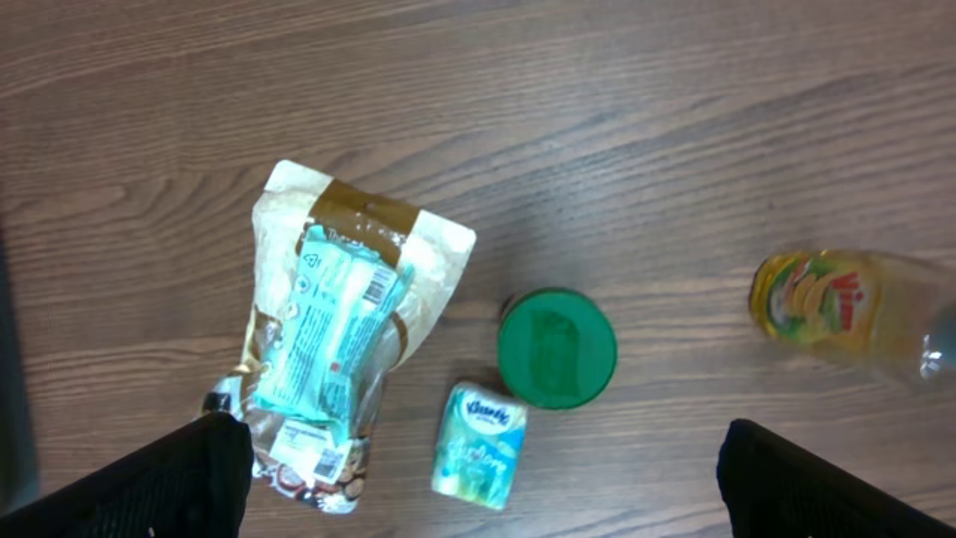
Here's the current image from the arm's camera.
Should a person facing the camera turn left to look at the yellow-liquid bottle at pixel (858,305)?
yes
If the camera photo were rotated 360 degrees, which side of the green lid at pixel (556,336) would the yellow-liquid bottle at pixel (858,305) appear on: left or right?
right
